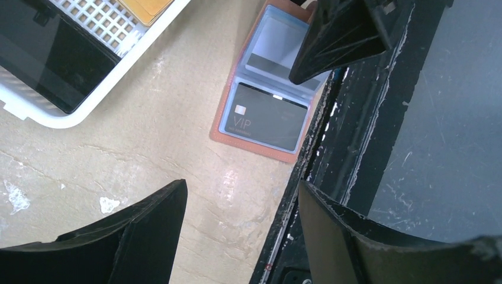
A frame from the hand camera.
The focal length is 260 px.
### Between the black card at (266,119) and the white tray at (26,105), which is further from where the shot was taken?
The black card lies farther out.

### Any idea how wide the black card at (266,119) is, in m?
Something like 0.054 m.

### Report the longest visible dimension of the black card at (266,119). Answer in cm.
It comes to about 8.5 cm.

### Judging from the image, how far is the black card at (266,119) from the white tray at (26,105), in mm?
~201 mm

